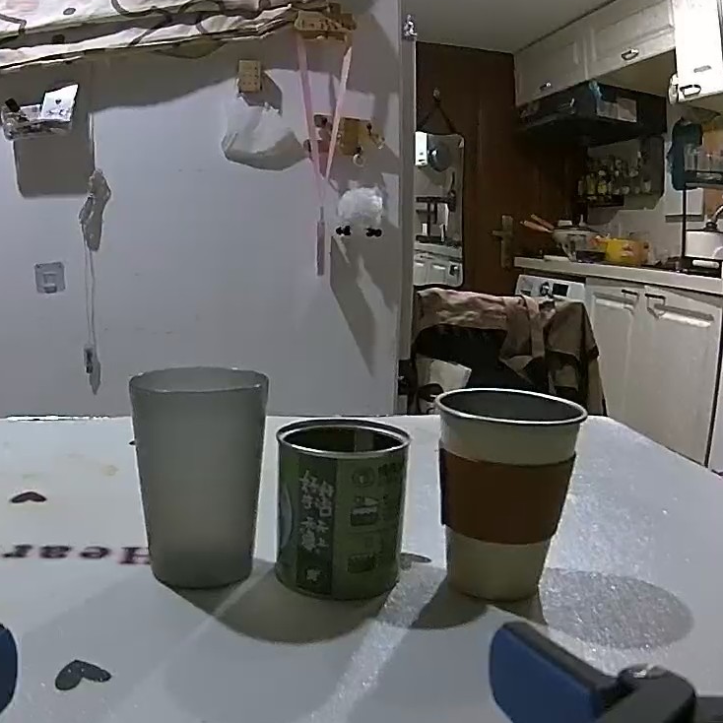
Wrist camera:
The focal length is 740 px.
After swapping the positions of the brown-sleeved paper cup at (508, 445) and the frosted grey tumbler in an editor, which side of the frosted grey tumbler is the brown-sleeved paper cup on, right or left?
Left.
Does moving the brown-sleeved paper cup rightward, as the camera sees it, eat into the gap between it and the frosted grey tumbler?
No.
